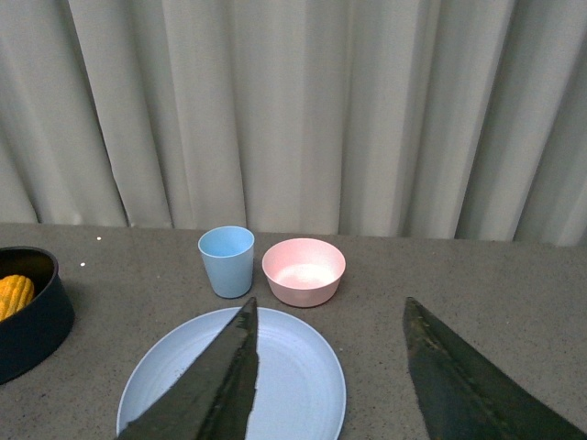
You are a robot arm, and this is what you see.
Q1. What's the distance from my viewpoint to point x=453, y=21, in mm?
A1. Roughly 511 millimeters

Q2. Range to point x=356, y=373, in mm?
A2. Roughly 419 millimeters

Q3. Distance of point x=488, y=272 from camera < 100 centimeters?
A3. Yep

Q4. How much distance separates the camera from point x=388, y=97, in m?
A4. Roughly 0.554 meters

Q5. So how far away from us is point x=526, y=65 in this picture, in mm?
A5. Roughly 526 millimeters

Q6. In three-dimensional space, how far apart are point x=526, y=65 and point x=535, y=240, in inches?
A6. Roughly 12.8 inches

